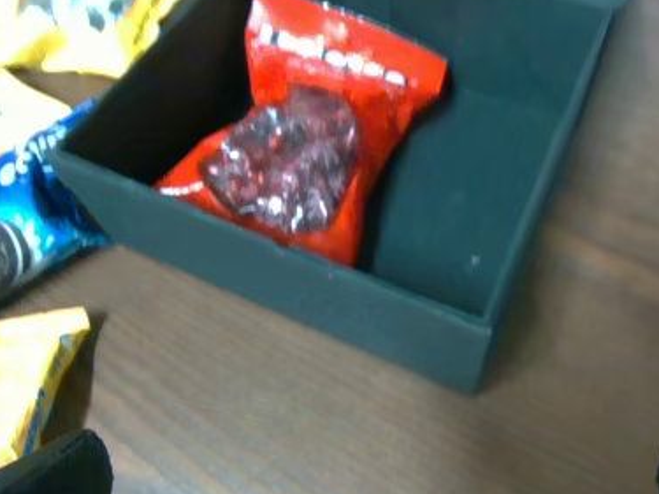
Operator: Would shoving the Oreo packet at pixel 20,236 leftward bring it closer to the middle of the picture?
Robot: no
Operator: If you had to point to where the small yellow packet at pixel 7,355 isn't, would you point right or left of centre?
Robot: right
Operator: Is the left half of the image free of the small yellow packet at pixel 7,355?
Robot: no
